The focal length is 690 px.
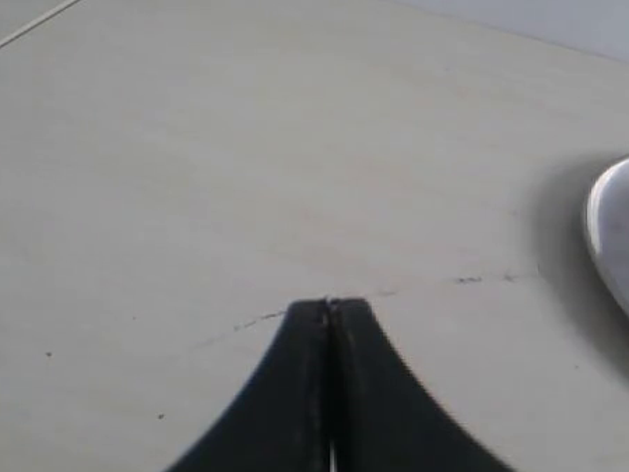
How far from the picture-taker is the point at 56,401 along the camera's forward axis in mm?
299

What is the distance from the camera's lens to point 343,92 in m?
0.52

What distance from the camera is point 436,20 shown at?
647mm

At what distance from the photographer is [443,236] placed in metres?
0.41

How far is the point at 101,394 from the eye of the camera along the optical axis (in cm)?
30.4

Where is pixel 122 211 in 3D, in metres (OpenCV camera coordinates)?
(-0.108, -0.014, 0.389)

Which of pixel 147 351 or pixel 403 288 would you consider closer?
pixel 147 351

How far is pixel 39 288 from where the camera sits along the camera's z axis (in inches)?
13.43

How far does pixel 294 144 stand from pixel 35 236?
174mm

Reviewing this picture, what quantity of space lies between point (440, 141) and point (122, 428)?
296 millimetres

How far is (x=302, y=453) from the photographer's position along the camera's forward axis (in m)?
0.07

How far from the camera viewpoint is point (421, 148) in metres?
0.48

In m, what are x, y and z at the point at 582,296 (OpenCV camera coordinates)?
(0.149, 0.033, 0.389)

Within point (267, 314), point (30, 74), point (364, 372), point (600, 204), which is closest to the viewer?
point (364, 372)

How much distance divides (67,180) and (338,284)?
169mm

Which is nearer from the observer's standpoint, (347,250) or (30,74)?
(347,250)

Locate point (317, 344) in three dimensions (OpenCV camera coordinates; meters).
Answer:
(0.001, 0.015, 0.099)

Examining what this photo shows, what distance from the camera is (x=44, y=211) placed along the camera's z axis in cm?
38.0

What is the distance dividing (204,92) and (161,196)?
0.12m

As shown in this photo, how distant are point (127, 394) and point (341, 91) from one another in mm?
299

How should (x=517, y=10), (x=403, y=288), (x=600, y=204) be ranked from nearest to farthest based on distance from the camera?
(x=403, y=288) → (x=600, y=204) → (x=517, y=10)

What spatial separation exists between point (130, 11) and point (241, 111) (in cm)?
17.0

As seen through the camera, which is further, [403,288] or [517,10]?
[517,10]
